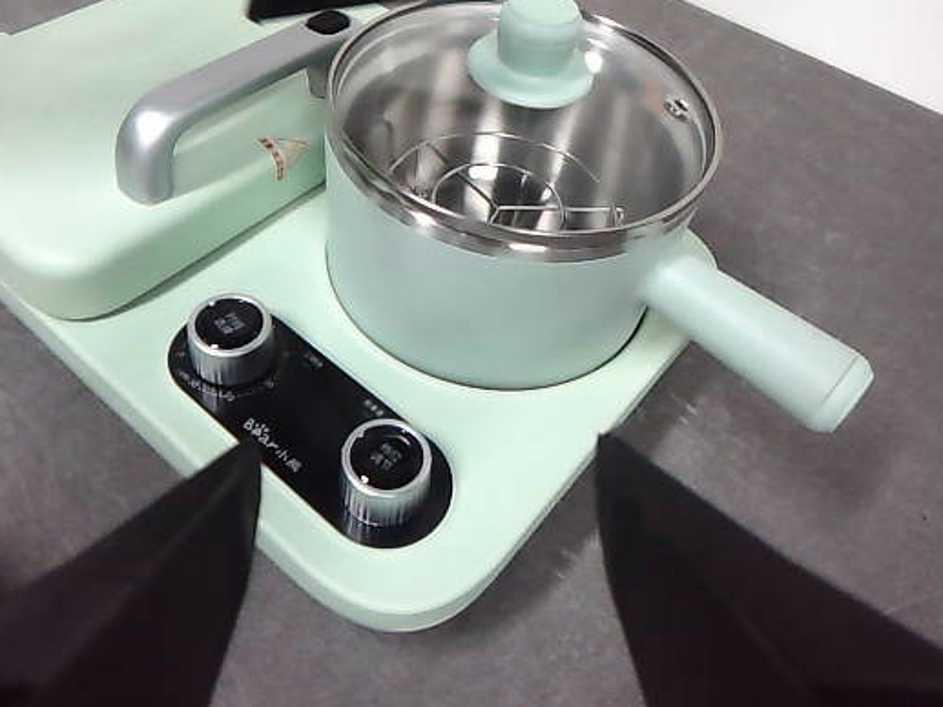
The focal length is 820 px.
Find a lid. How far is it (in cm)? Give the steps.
Location: (491, 86)
Endpoints: (334, 124), (717, 124)
Size in pixels = 717 - 334 = 383 px
Real size ≈ 15.5 cm
Distance = focal length × real size / size in pixels = 820 × 15.5 / 383 = 33.2 cm
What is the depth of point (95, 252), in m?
0.33
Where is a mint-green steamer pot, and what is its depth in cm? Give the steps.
Location: (462, 128)
Endpoints: (581, 374), (625, 30)
Size in pixels = √((625 - 581)² + (374 - 30)²) = 347 px
Real size ≈ 15.2 cm
Distance = focal length × real size / size in pixels = 820 × 15.2 / 347 = 35.9 cm
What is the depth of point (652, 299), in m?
0.32
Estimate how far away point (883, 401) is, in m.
0.43
